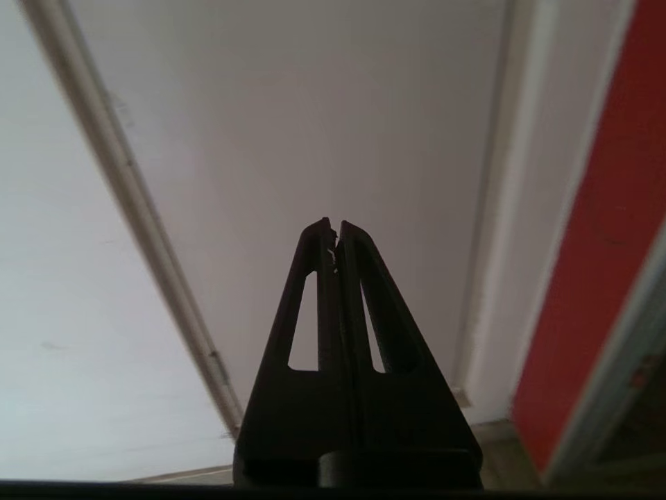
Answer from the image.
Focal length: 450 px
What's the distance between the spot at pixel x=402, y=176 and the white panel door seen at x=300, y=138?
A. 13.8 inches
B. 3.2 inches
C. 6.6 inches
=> C. 6.6 inches
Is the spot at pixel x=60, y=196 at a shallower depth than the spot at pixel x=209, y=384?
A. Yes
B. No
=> A. Yes
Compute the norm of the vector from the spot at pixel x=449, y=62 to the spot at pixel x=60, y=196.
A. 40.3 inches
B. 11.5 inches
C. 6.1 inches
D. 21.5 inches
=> D. 21.5 inches
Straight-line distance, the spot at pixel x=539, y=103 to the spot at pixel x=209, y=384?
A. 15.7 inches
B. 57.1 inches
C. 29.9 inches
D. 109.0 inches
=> C. 29.9 inches
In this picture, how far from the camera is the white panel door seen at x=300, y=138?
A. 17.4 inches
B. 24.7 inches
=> B. 24.7 inches
